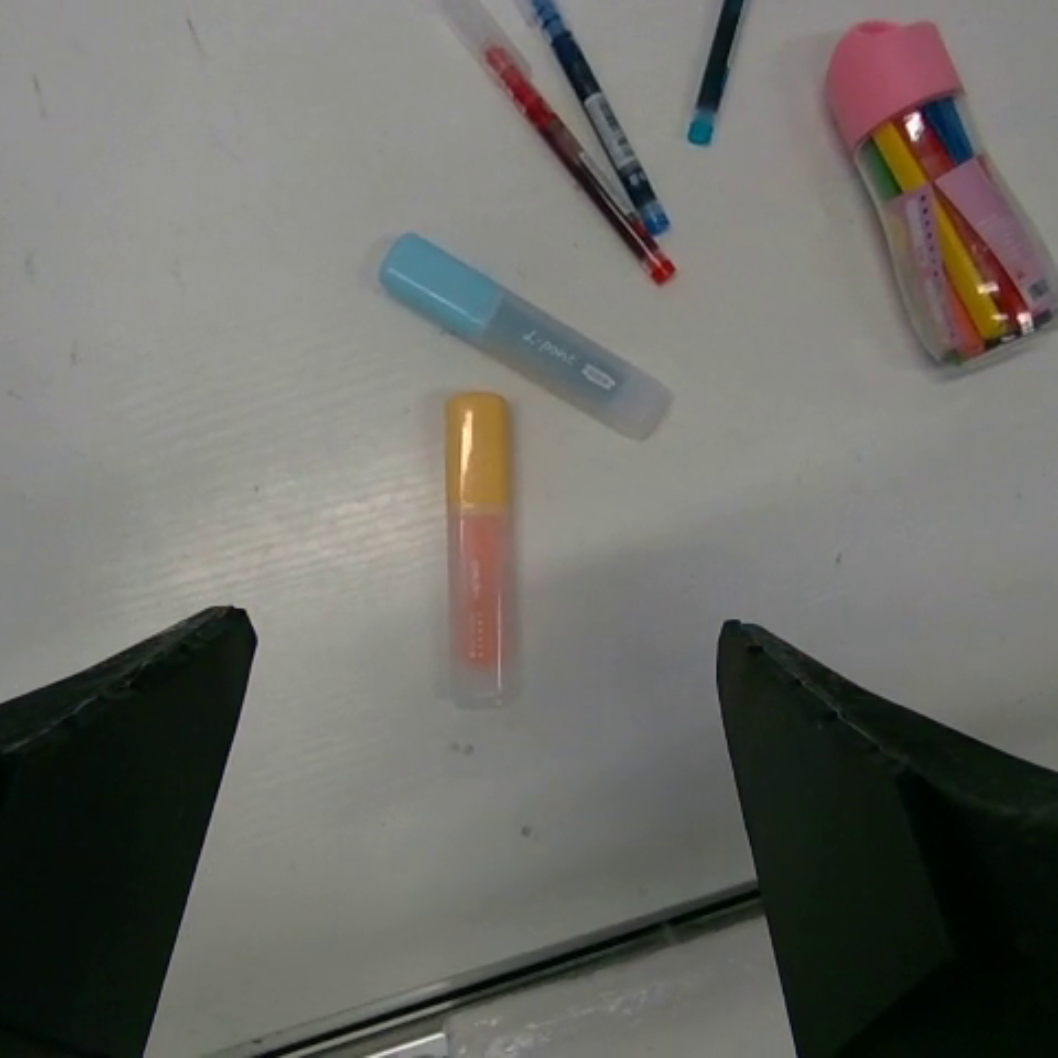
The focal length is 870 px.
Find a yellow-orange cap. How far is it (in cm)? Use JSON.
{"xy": [479, 452], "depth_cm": 31.8}
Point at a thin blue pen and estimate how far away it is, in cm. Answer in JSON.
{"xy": [591, 106], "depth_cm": 33.3}
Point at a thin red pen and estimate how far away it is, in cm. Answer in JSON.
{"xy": [580, 166], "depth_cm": 33.1}
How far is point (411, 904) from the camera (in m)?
0.330
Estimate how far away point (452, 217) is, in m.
0.336
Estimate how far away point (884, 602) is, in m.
0.340
